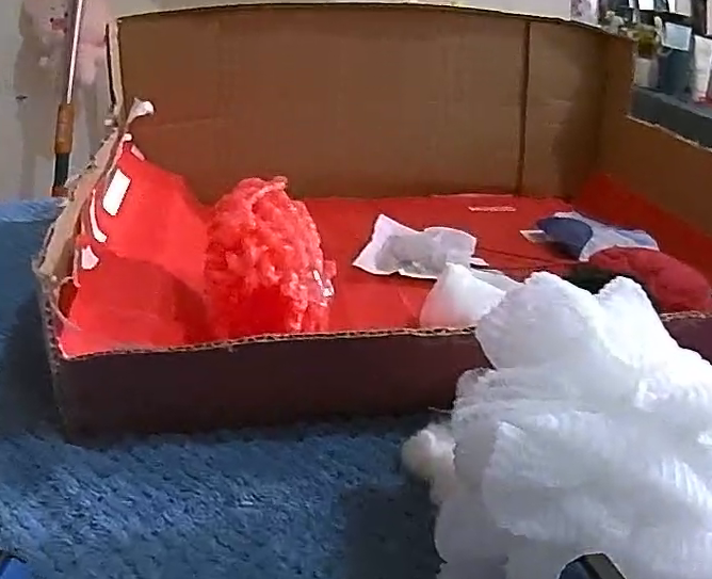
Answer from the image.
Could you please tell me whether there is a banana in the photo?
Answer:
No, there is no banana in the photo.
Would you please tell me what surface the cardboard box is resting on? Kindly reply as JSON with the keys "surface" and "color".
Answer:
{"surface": "fuzzy, textured fabric", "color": "blue"}
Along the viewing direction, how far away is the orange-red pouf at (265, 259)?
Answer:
24.4 cm.
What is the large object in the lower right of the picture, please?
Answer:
It is a fluffy white mesh bath pouf.
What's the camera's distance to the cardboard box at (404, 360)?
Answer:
21.3 cm, roughly.
